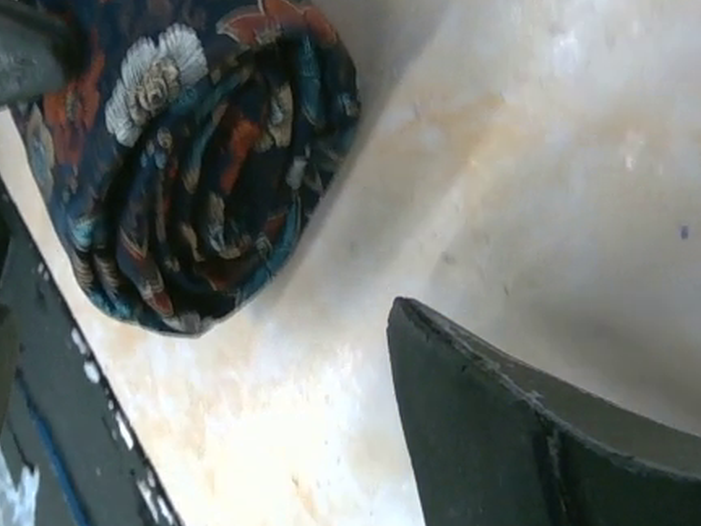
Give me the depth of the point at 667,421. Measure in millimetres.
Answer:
139
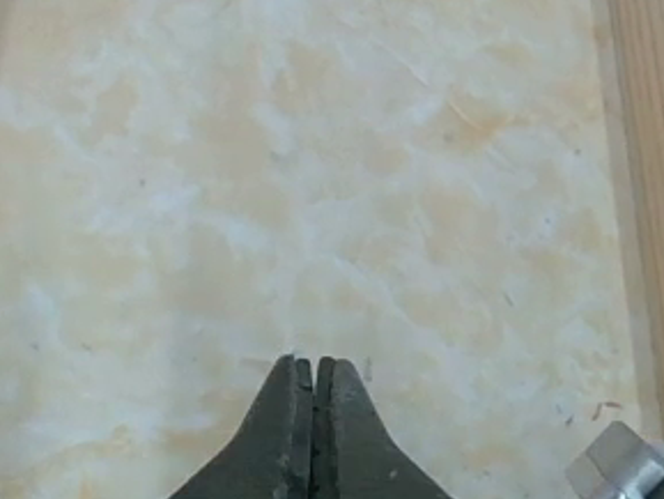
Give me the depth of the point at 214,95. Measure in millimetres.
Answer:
420
